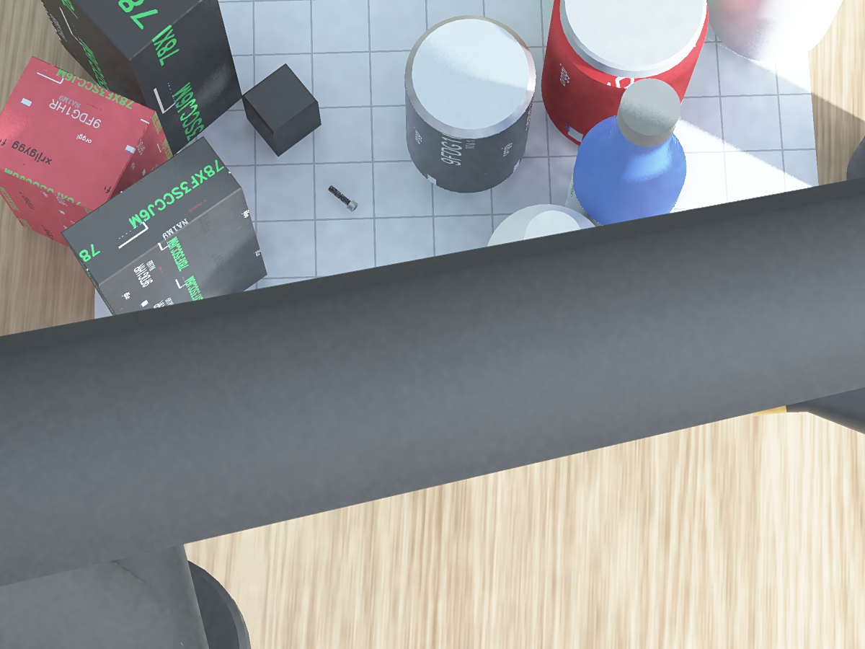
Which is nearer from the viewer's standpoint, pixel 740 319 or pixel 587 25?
pixel 740 319

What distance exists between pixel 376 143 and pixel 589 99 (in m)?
0.151

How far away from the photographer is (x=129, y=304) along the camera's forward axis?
42.31 inches

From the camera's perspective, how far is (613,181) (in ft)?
3.416

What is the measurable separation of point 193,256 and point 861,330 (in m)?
0.527

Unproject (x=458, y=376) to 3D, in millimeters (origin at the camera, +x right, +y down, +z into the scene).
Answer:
(7, 15, 568)

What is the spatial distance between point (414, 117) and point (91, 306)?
0.232 metres

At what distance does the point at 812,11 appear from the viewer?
1157 millimetres

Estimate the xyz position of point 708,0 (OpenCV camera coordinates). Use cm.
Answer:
(17.1, -20.0, 122.4)

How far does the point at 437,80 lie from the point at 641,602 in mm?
324

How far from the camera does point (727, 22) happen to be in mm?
1206

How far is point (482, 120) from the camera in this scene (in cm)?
110.5

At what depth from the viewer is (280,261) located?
119.9cm

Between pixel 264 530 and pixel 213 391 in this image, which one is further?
pixel 264 530

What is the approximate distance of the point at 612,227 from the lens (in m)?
0.617

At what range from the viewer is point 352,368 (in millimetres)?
558

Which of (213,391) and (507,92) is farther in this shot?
(507,92)
